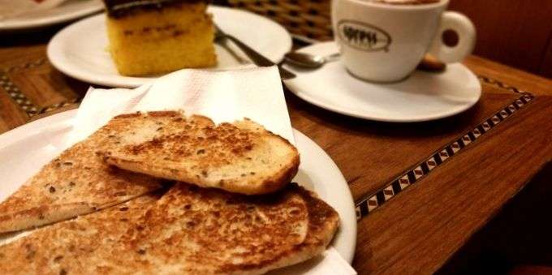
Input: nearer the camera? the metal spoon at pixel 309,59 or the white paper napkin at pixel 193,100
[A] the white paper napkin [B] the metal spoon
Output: A
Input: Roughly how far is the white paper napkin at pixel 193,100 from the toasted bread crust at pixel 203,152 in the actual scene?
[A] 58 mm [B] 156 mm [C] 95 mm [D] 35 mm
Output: A
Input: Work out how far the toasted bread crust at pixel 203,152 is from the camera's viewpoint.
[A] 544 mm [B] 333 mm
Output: B
